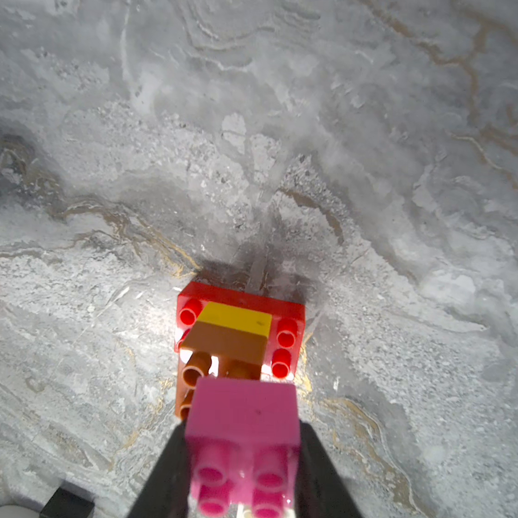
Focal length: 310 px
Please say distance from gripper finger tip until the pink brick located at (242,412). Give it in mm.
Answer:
approximately 11 millimeters
